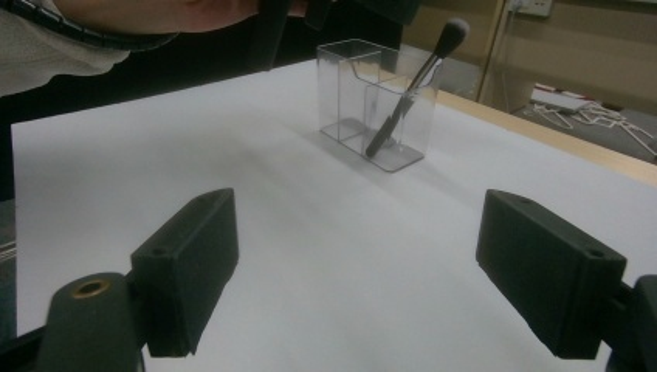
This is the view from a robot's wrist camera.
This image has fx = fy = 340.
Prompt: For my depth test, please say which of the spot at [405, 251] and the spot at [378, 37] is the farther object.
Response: spot at [378, 37]

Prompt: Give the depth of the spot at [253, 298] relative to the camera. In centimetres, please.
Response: 23

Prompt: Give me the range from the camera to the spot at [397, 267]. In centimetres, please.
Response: 25

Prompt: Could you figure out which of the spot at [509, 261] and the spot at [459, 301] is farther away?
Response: spot at [459, 301]

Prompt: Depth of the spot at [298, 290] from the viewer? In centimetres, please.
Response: 24

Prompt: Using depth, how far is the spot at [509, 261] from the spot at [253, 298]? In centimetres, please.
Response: 18

